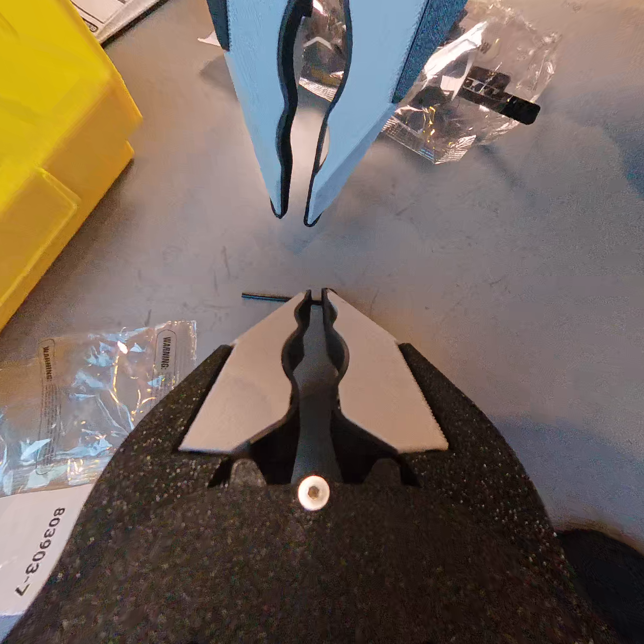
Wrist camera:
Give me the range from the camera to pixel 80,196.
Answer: 144 mm
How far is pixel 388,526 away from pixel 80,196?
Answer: 199 mm
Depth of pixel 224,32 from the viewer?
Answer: 94 mm
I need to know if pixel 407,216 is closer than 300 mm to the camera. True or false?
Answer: True
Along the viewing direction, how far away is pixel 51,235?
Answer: 137 mm
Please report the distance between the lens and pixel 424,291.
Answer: 173 mm
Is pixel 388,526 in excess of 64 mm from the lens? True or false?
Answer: False
